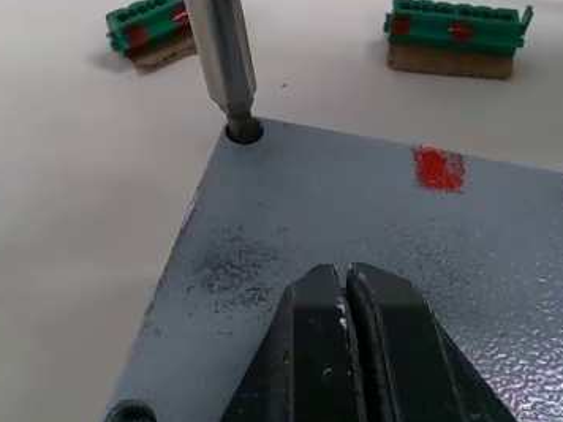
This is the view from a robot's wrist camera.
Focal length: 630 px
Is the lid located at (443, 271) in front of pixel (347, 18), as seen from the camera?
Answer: Yes
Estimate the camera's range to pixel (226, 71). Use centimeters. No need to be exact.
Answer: Pixel (226, 71) sits about 11 centimeters away.
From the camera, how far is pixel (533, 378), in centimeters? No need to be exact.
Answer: Somewhere near 9 centimeters.
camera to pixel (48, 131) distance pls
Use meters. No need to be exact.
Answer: Looks like 0.19 meters.
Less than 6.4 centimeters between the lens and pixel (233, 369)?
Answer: No
